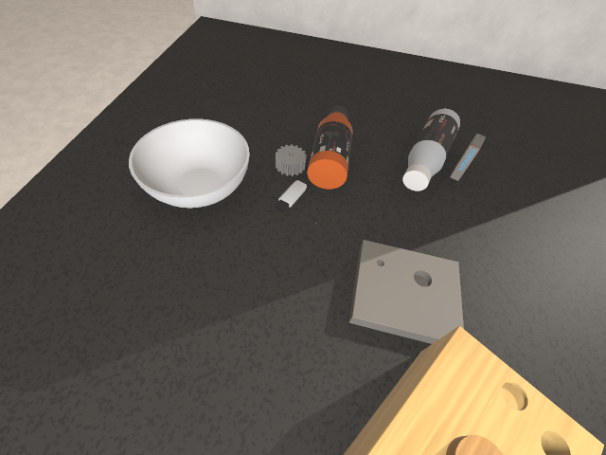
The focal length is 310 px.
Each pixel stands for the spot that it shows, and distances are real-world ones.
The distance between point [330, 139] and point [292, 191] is 7.7 cm.
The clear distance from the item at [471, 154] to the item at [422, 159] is 1.6 cm.
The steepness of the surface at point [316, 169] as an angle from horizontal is 90°.
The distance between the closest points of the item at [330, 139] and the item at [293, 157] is 0.6 cm.
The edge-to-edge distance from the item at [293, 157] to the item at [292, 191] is 1.3 cm.
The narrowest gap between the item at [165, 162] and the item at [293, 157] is 4.0 cm.
